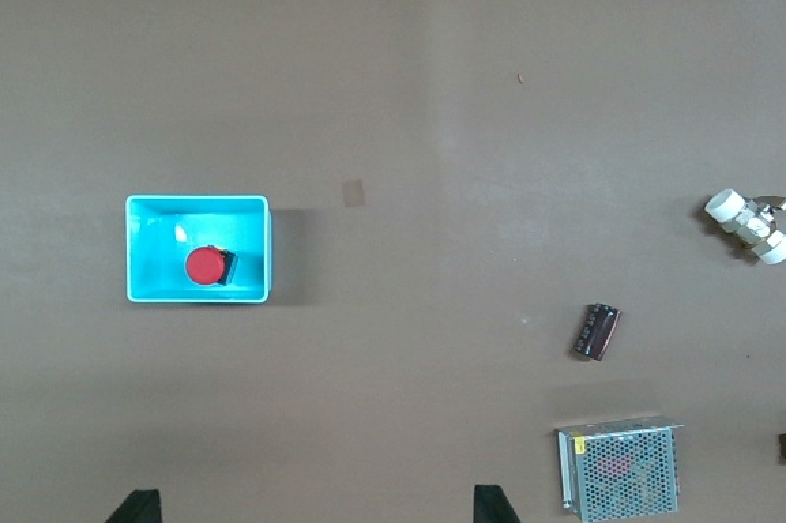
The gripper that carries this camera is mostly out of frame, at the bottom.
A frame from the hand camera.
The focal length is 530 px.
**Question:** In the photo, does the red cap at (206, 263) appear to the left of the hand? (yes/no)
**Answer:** Yes

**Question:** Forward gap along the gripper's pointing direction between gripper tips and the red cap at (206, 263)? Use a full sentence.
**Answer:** The approach-axis offset between the TCP and the red cap at (206, 263) is 15.0 inches.

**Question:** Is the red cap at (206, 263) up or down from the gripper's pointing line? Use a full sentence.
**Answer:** To aim directly at the red cap at (206, 263), the end effector must shift, in its own frame, up.

